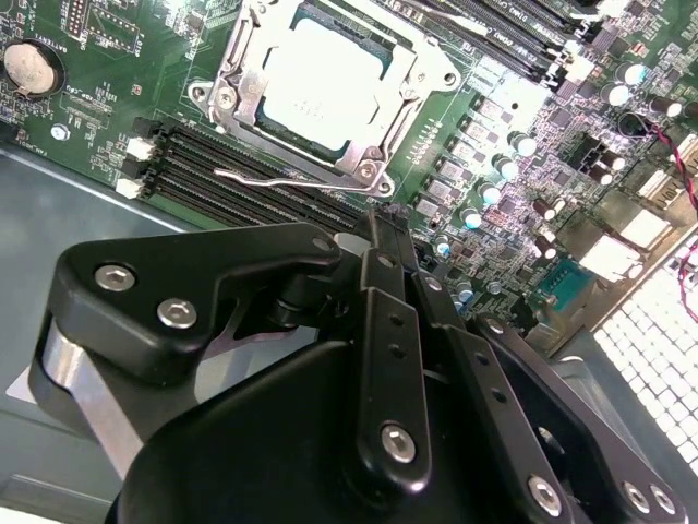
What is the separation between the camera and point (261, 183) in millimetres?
208

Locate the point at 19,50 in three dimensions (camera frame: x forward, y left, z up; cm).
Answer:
(17.8, 13.7, 8.7)

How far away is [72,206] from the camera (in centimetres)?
19.2

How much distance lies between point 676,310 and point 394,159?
0.133m

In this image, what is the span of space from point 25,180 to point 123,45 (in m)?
0.075

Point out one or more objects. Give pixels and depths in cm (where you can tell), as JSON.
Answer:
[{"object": "cpu cover", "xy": [317, 147], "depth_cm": 19.5}, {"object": "green board", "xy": [99, 131], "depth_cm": 19.9}, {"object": "wire lever", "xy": [271, 182]}]

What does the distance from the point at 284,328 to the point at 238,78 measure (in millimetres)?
122

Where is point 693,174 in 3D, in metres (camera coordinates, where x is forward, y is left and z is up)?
(0.188, -0.152, 0.038)

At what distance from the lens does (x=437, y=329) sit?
0.103 metres

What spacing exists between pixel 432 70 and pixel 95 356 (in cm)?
16.5

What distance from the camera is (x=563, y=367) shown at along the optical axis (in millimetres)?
199

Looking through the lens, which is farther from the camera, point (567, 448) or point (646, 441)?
point (646, 441)

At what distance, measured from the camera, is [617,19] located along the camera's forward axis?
6.80 inches

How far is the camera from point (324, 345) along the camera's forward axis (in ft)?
0.288

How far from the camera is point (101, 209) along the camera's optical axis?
0.201 meters

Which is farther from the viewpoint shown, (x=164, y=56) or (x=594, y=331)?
(x=594, y=331)

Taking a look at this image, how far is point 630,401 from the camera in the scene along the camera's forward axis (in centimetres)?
17.3

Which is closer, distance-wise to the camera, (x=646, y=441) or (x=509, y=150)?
(x=646, y=441)
